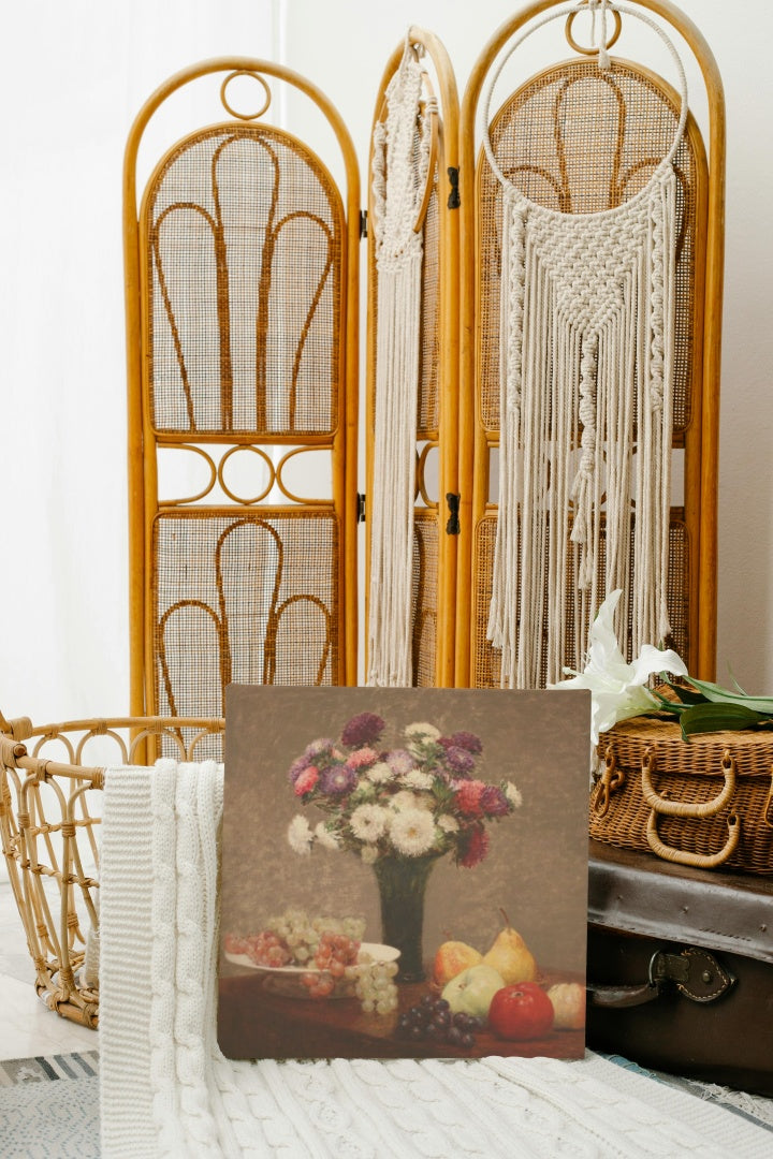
Operator: What depth does the camera see the suitcase latch at column 690, row 973 at?
A. 3.29 metres
B. 1.94 metres
Robot: B.
Operator: How far away from the viewer does point column 746, row 923 sit?
A. 1.91 metres
B. 1.04 metres
Robot: A.
Operator: Are the camera and point column 720, row 945 separated by more than 4.4 metres?
A. Yes
B. No
Robot: B.
Operator: When you look at this picture and think about how far things are from the camera, which would you say is nearer, point column 463, row 348 or point column 293, row 815?
A. point column 463, row 348
B. point column 293, row 815
Robot: B.
Operator: How far is point column 720, row 945 to the suitcase latch at column 690, row 973?
A. 0.03 metres
B. 0.09 metres
C. 0.17 metres
D. 0.05 metres
Robot: D.
